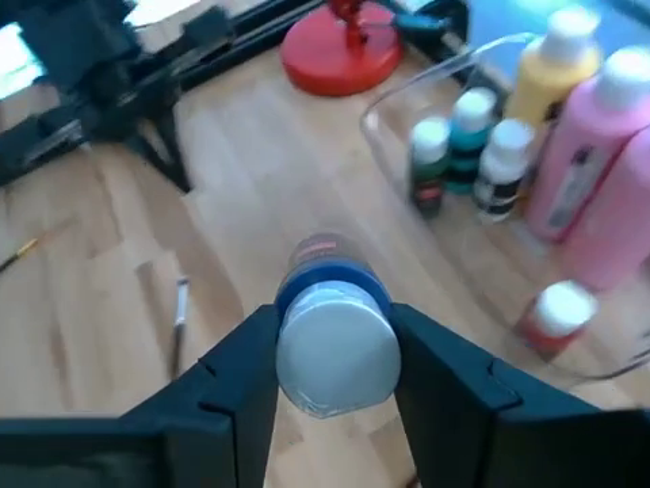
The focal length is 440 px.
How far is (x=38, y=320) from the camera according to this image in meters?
0.430

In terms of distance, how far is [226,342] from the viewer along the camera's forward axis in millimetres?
80

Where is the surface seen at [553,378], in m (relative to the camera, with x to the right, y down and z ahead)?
(0.170, 0.101, 0.339)

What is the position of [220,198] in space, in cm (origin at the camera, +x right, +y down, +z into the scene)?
(-11.5, -5.0, 47.2)

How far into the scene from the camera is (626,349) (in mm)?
342

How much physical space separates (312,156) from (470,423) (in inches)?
17.14

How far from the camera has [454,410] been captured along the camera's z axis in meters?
0.069

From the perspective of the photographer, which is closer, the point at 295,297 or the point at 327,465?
the point at 295,297

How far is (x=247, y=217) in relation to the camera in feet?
1.492

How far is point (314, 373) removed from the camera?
0.297ft

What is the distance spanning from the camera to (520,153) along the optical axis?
328 mm

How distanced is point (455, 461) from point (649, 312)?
0.363 meters

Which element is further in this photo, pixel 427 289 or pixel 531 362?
pixel 427 289

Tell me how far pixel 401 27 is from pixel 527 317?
36.7 cm

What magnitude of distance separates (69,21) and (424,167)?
10.33 inches

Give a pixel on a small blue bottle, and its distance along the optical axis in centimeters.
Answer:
(327, 319), 8.9 centimeters

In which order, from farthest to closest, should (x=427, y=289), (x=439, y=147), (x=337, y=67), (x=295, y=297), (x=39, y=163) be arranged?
(x=39, y=163) → (x=337, y=67) → (x=427, y=289) → (x=439, y=147) → (x=295, y=297)

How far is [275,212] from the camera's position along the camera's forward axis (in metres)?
0.452
